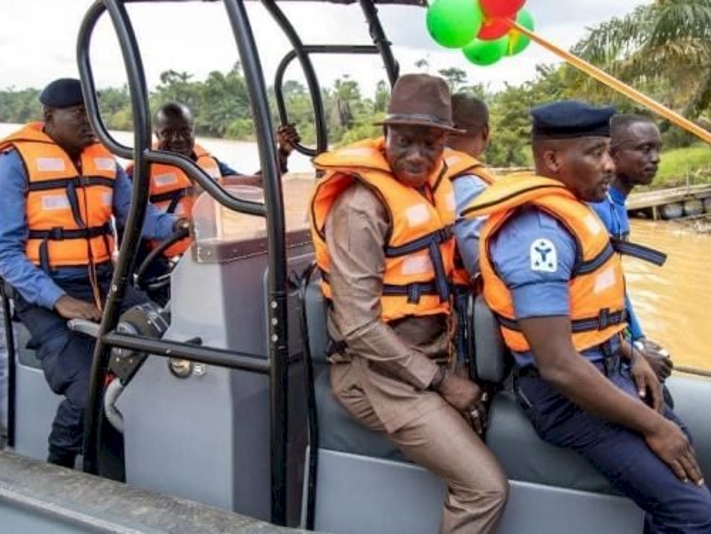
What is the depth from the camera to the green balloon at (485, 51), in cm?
339.3
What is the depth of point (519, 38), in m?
3.438
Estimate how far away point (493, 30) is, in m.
2.936
